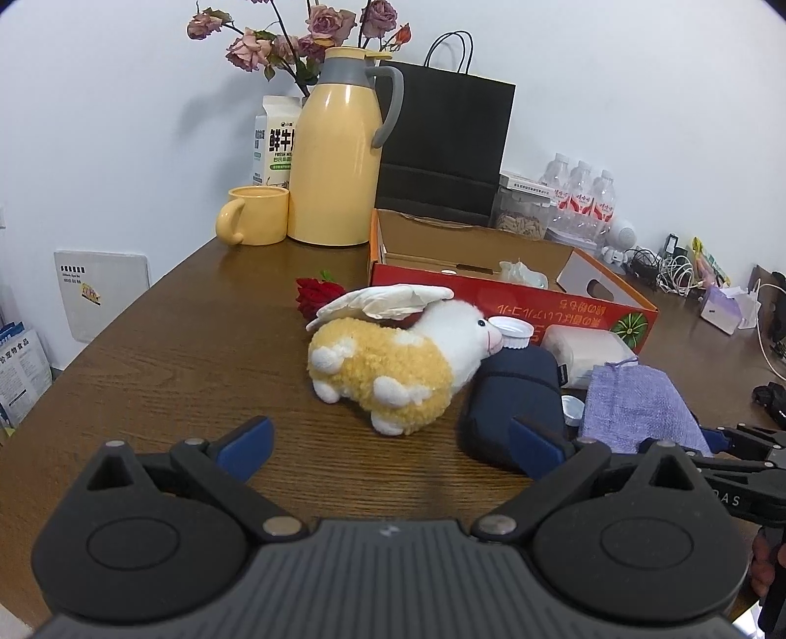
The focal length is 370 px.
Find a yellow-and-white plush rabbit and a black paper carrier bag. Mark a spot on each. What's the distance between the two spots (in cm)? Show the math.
Yellow-and-white plush rabbit: at (402, 376), depth ≈ 20.7 cm
Black paper carrier bag: at (443, 149), depth ≈ 60.0 cm
Difference in the image plane ≈ 35.8 cm
Depth difference = 60.0 − 20.7 = 39.3 cm
Straight-line distance = √(difference in the image plane² + depth difference²) = √(35.8² + 39.3²) = 53.2 cm
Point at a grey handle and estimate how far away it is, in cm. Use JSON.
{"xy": [391, 72], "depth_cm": 41.7}
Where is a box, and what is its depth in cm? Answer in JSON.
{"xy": [410, 249], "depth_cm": 52.1}
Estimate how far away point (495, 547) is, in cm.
5.3
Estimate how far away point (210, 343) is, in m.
0.289
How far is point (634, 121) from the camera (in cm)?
62.3
